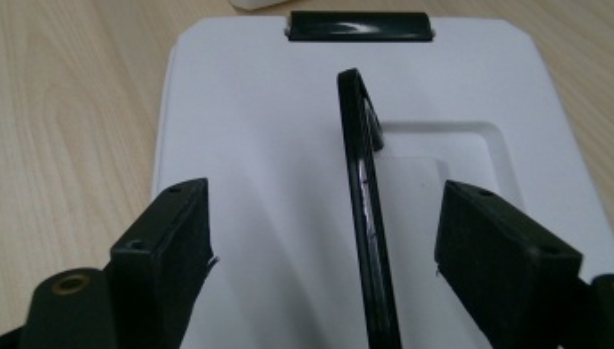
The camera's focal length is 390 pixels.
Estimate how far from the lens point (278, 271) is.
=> Estimated at 13.8 cm.
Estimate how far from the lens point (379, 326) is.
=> Estimated at 9.4 cm.
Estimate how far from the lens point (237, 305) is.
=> Estimated at 13.2 cm.
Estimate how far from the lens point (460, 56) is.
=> Estimated at 18.3 cm.
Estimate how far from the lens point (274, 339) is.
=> Estimated at 12.9 cm.
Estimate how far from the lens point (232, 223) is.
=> Estimated at 14.3 cm.
